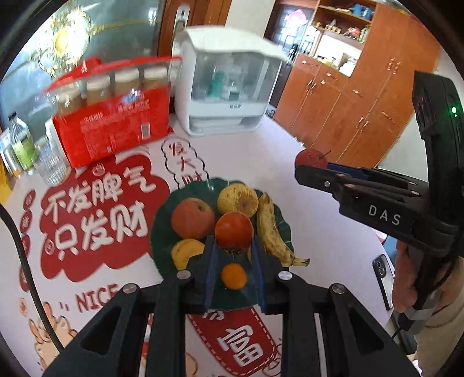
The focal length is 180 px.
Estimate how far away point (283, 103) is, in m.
1.92
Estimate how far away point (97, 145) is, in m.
0.30
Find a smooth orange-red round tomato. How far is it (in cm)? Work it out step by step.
Pixel: (233, 230)
Opposite edges: (229, 250), (239, 211)
Span in the image = √((239 - 229)² + (250 - 211)²) = 40 px
True span ≈ 2.7 cm
Distance from the camera = focal length × true span / span in the image = 180 × 2.7 / 40 = 12.2 cm
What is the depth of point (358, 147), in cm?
130.1
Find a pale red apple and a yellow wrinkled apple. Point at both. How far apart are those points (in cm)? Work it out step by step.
Pale red apple: at (191, 217), depth ≈ 24.9 cm
Yellow wrinkled apple: at (238, 199), depth ≈ 28.6 cm
Difference in the image plane ≈ 7.2 cm
Depth difference = 28.6 - 24.9 = 3.7 cm
Total distance = √(difference in the image plane² + depth difference²) = √(7.2² + 3.7²) = 8.1 cm
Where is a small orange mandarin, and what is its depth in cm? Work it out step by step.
Pixel: (233, 275)
Opposite edges: (222, 282), (245, 271)
Span in the image = √((245 - 222)² + (282 - 271)²) = 25 px
True span ≈ 3.5 cm
Distance from the camera = focal length × true span / span in the image = 180 × 3.5 / 25 = 25.2 cm
